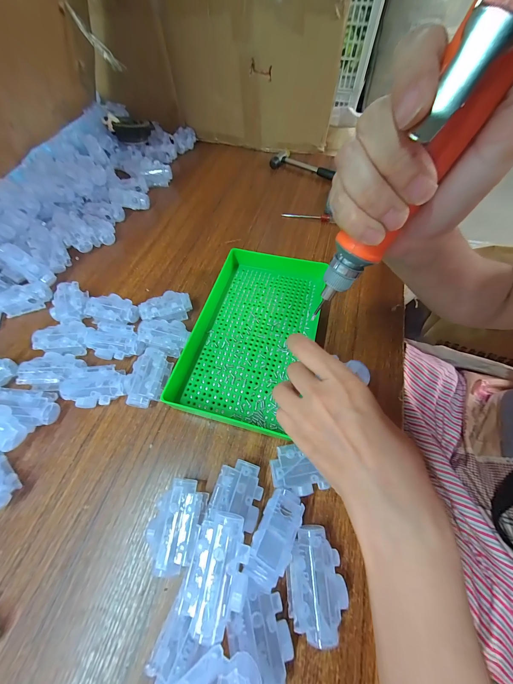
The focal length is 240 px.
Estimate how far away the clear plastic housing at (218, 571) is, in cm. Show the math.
Opposite edges: (233, 515), (201, 645)
Actual span: about 10.3 cm
Apparent span = sqrt((233 - 201)^2 + (645 - 515)^2) = 134 px
Distance = focal length * actual span / apparent span = 240 * 10.3 / 134 = 18.4 cm
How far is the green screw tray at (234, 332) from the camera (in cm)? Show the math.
Opposite edges: (273, 254), (222, 423)
Actual span: about 23.2 cm
Apparent span = sqrt((273 - 222)^2 + (423 - 254)^2) = 177 px
Distance = focal length * actual span / apparent span = 240 * 23.2 / 177 = 31.5 cm
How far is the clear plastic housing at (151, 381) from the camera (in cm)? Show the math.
Opposite edges: (159, 350), (136, 407)
Actual span: about 7.5 cm
Apparent span = sqrt((159 - 136)^2 + (407 - 350)^2) = 61 px
Distance = focal length * actual span / apparent span = 240 * 7.5 / 61 = 29.5 cm
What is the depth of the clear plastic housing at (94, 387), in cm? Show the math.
Opposite edges: (59, 387), (129, 383)
Actual span: about 8.4 cm
Apparent span = sqrt((129 - 59)^2 + (387 - 383)^2) = 70 px
Distance = focal length * actual span / apparent span = 240 * 8.4 / 70 = 28.8 cm
